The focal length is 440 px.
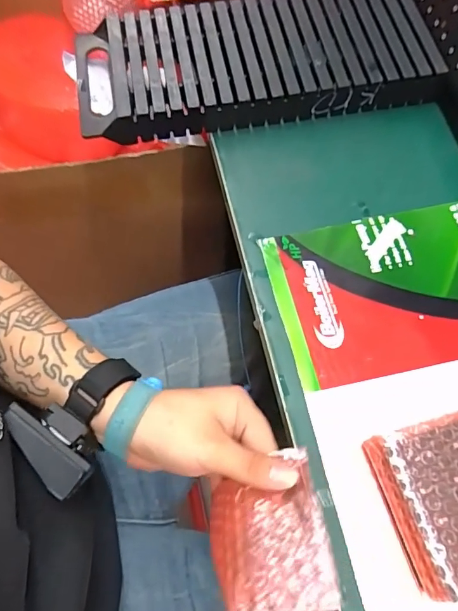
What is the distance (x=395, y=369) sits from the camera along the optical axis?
0.33 meters

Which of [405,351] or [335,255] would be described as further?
[335,255]

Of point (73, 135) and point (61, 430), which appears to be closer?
point (61, 430)

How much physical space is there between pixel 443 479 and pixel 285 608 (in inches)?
4.96

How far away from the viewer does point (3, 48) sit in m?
0.92

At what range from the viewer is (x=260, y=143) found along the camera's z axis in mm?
441

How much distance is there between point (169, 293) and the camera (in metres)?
0.56

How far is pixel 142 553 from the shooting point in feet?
1.25

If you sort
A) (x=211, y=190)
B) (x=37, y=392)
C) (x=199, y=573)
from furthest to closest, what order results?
(x=211, y=190) > (x=199, y=573) > (x=37, y=392)

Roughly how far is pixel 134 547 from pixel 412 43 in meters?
0.54

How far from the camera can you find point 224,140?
43.7 cm

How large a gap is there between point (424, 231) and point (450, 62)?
17.0cm

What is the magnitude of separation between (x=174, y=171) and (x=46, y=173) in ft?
0.58

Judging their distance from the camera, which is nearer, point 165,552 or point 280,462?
point 280,462

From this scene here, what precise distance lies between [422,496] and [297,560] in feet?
0.29

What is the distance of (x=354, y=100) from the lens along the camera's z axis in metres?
0.44

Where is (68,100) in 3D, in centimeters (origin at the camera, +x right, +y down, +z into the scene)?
(-31.0, -38.9, 86.2)

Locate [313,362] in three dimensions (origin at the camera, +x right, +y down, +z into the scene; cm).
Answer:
(6.4, 4.6, 33.7)

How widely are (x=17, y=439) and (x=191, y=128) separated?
1.020 feet

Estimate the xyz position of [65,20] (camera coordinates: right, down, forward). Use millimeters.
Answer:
(-316, -540, 868)

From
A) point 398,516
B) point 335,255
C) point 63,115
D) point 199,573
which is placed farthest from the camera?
point 63,115

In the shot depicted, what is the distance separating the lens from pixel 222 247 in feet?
2.59

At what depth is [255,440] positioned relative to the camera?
0.31 metres
